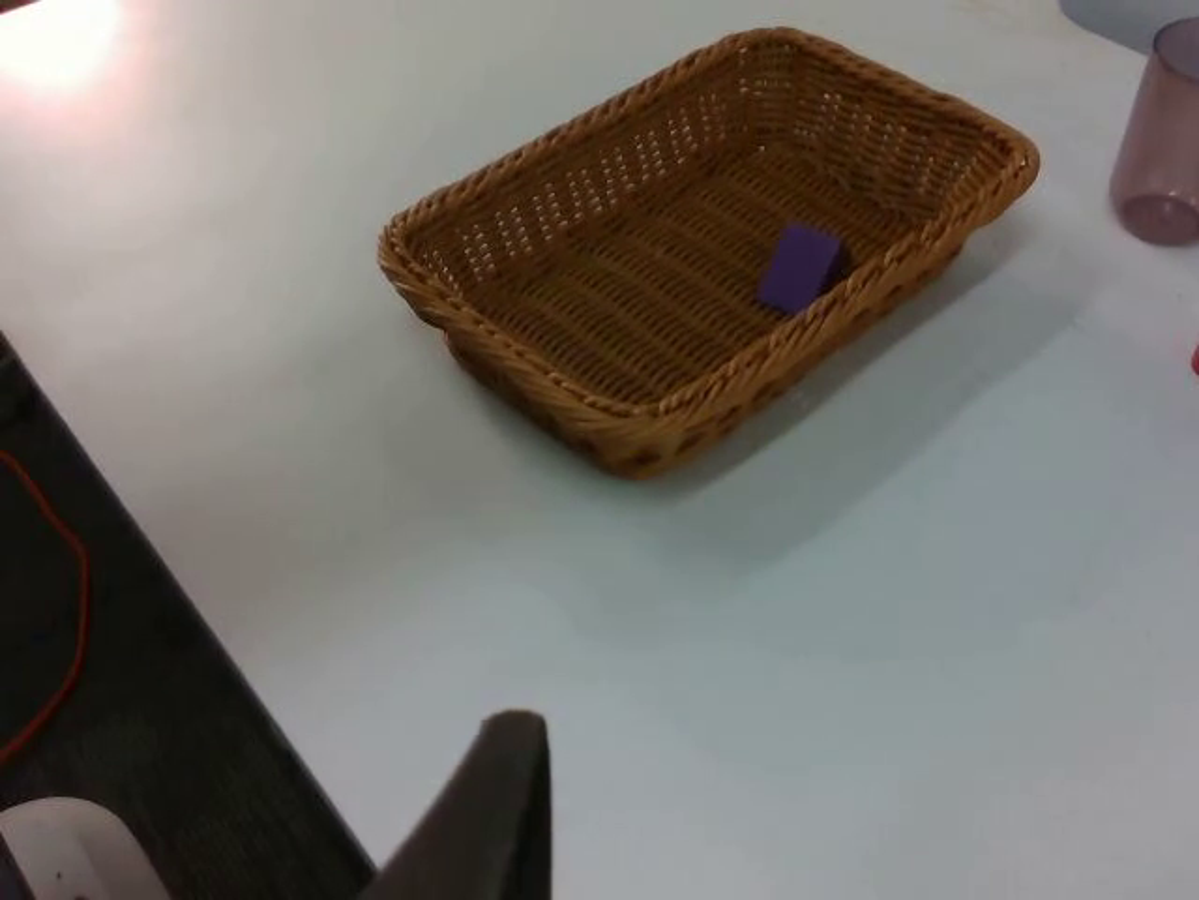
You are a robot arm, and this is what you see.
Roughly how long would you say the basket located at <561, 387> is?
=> ~27.7 cm
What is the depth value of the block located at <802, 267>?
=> ~55.9 cm
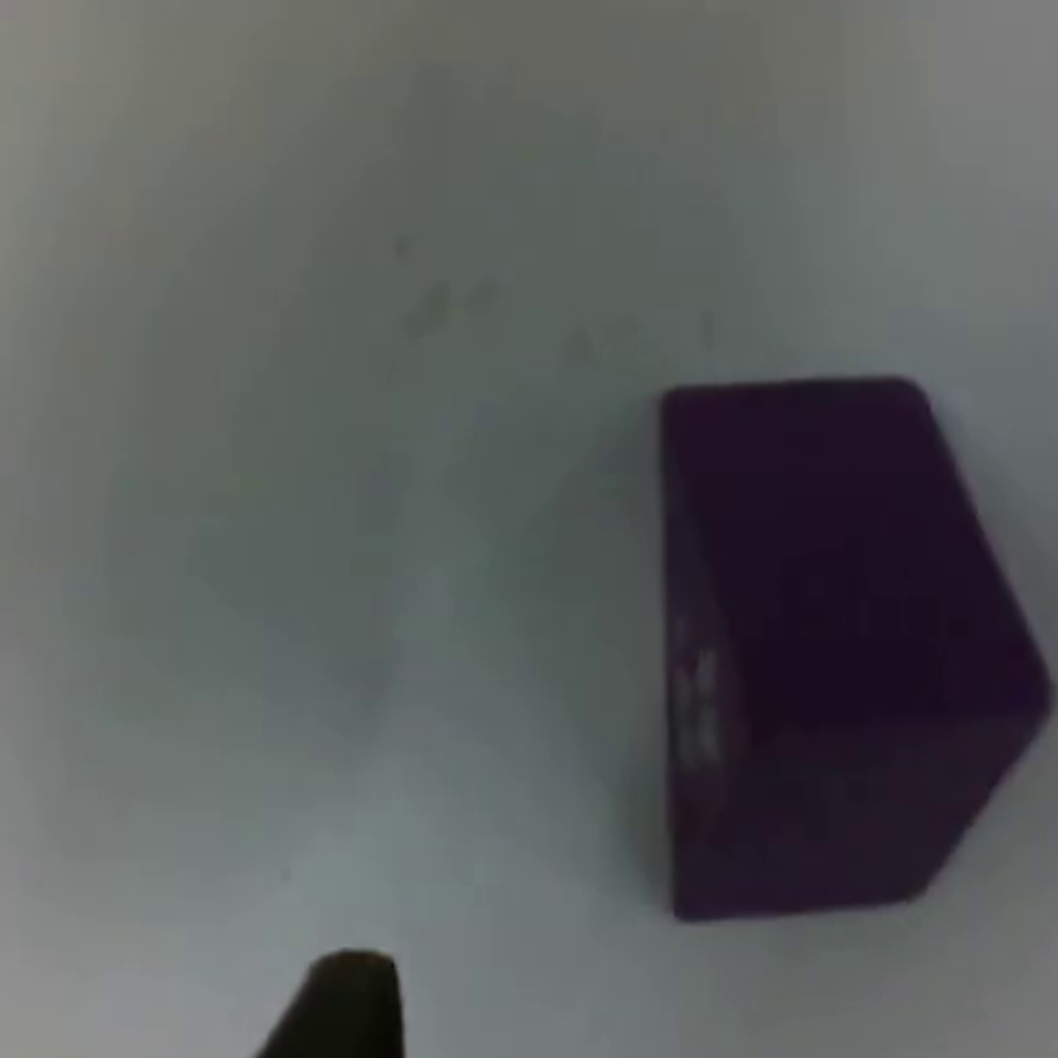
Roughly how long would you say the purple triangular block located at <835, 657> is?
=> ~5.6 cm
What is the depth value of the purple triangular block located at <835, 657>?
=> ~14.1 cm
